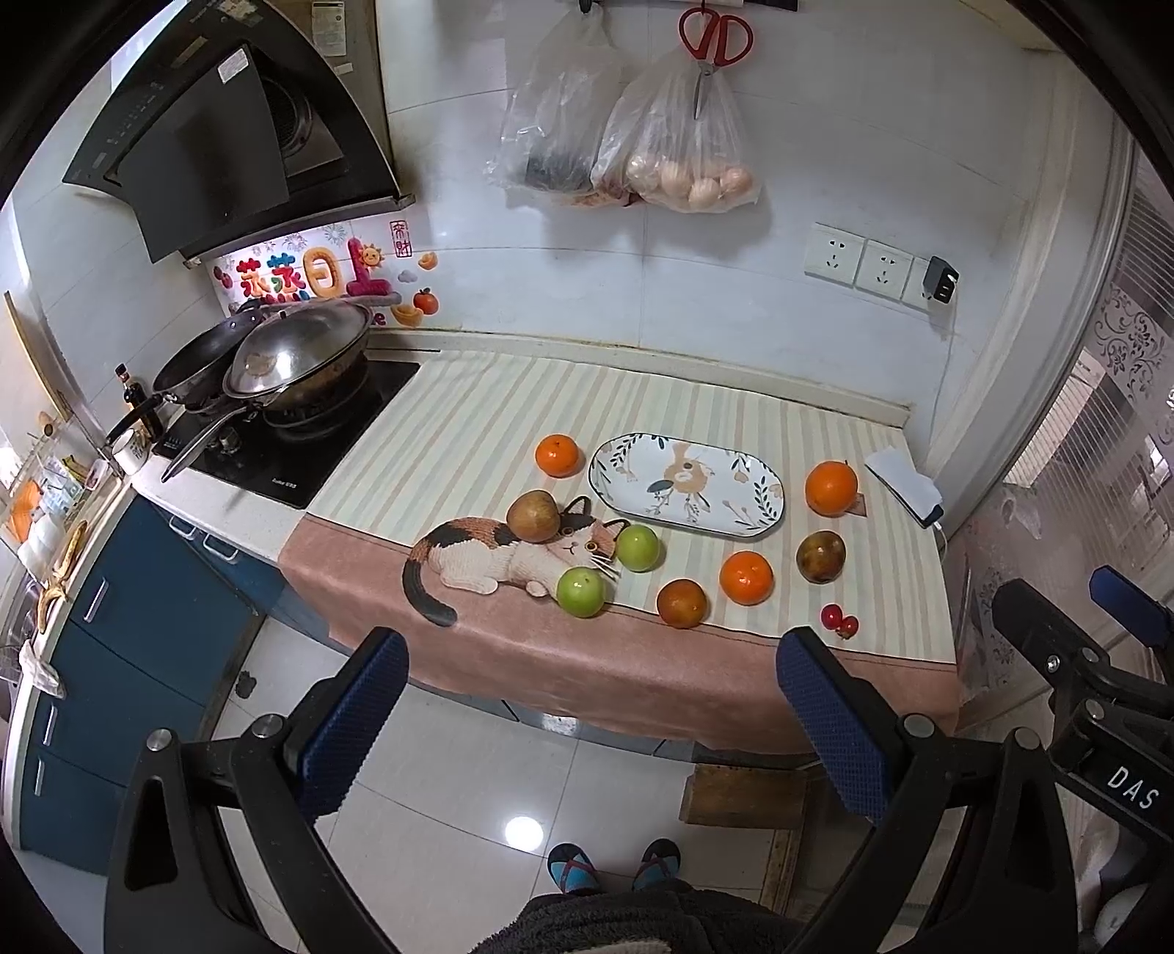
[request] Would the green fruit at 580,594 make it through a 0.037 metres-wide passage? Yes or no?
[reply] No.
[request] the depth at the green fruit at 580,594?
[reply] Roughly 0.487 metres.
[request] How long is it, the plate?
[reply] Roughly 0.286 metres.
